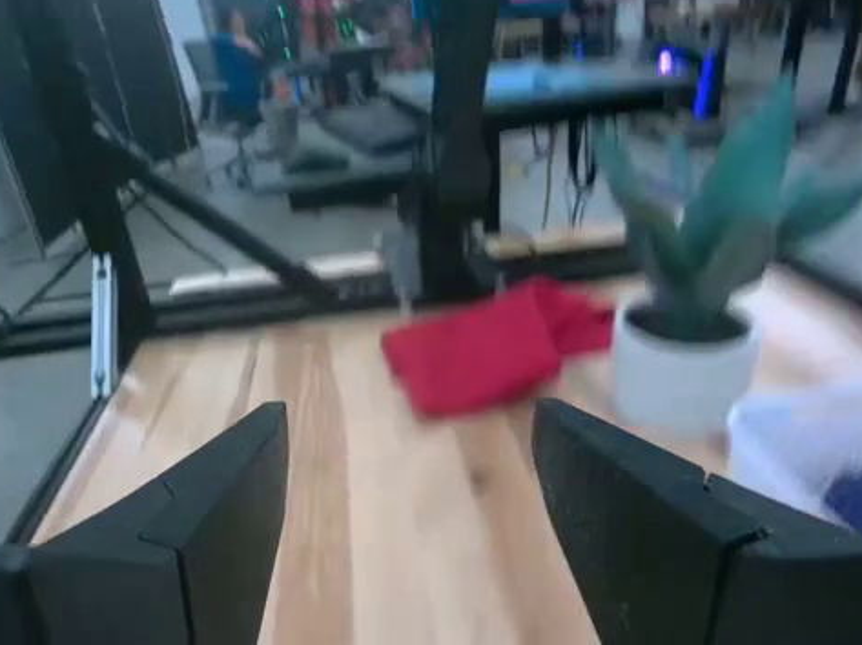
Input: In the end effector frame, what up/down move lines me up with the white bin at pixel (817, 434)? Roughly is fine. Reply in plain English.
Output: The up/down offset of the white bin from the tool axis, in the gripper frame, is 13 cm down.
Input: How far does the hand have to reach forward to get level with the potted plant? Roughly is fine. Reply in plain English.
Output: The remaining forward travel before the fingers are even with the potted plant is 25 cm.
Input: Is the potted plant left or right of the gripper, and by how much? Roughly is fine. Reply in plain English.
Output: The left/right gap between the gripper fingers and the potted plant measures 23 cm right.
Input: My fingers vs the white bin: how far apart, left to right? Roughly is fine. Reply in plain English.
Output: The horizontal offset in the image from the tool tip to the white bin is 26 cm right.
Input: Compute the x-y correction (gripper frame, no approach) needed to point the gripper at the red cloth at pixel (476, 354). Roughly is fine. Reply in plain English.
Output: Aligning the claw with the red cloth at pixel (476, 354) in the gripper's own frame takes 10 cm right and 16 cm down.
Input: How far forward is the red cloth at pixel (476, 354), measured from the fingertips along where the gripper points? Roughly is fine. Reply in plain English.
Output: Along the gripper's pointing direction, the red cloth at pixel (476, 354) lies ahead of the fingertips by 40 cm.
